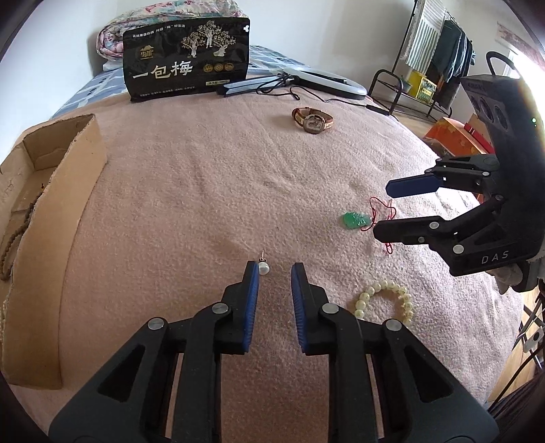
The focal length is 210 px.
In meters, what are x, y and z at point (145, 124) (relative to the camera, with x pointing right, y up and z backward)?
(-0.186, 0.131, -0.244)

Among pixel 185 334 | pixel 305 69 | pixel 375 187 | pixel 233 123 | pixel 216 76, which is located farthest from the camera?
pixel 305 69

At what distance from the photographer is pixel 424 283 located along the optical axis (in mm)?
153

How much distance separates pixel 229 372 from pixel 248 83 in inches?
16.60

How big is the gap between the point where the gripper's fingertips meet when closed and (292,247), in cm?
3.3

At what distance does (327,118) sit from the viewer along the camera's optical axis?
308 millimetres

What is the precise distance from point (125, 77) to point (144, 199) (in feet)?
0.94

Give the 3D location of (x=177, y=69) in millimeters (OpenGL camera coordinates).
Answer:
(-169, 258, -279)

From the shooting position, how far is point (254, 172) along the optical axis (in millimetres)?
208

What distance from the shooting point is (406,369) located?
4.1 centimetres

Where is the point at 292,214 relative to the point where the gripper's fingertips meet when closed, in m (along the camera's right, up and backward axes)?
(0.017, 0.035, -0.048)

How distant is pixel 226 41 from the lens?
27.9cm

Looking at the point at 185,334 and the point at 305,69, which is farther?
the point at 305,69

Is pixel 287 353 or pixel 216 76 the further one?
pixel 216 76

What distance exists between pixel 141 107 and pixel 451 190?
578mm

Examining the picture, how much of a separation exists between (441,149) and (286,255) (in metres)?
1.79

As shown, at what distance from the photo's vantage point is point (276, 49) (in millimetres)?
1247

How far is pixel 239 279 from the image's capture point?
13.6cm

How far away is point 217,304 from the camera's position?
0.08 metres

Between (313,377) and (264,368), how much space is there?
0.104 feet

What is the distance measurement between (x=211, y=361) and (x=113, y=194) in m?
0.18

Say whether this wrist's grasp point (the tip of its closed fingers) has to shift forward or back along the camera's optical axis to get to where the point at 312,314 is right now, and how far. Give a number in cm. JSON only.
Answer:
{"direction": "back", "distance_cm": 5.5}

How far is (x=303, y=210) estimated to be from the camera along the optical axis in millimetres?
184

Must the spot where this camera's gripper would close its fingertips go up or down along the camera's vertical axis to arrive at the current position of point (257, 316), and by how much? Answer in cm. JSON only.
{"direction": "down", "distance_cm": 2.9}

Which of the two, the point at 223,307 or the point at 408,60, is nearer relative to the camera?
the point at 223,307

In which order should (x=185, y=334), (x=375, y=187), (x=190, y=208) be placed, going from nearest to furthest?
(x=185, y=334), (x=190, y=208), (x=375, y=187)

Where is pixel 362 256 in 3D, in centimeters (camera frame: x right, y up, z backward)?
(7.5, -3.5, -16.3)
